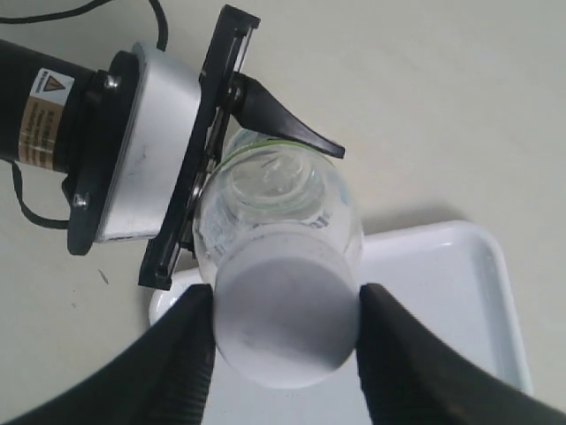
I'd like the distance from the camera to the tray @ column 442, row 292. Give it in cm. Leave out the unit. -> 32.4
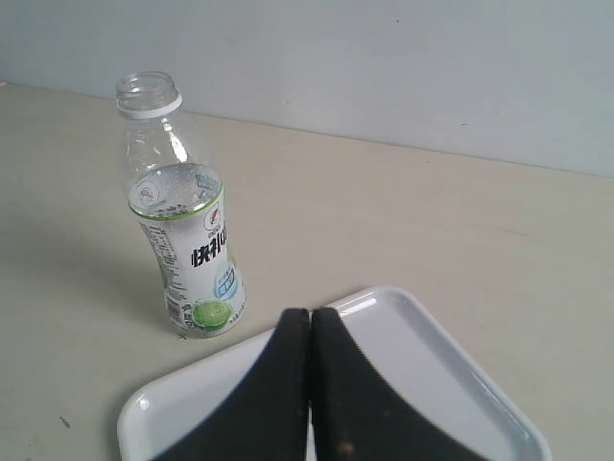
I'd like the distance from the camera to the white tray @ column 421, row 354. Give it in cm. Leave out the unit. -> 38.4
